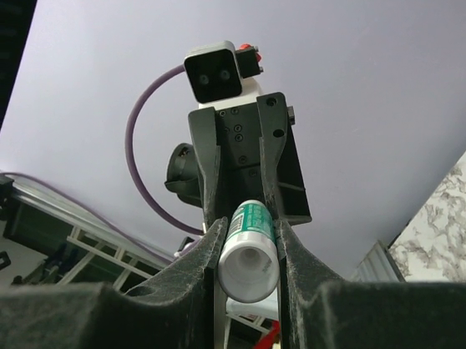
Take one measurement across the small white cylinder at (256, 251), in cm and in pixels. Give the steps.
Physical size ≈ 1.8 cm
Opposite edges: (222, 251), (276, 251)
Size in pixels = 276 - 222 = 54 px
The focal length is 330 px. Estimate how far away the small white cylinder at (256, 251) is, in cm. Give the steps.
Distance = focal length * physical size / size in pixels = 330 * 1.8 / 54 = 11.0 cm
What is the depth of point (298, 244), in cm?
11.0
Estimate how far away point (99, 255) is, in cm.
261.5
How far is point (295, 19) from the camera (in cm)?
65.1
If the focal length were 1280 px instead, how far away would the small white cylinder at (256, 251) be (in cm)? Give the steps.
Distance = focal length * physical size / size in pixels = 1280 * 1.8 / 54 = 42.7 cm
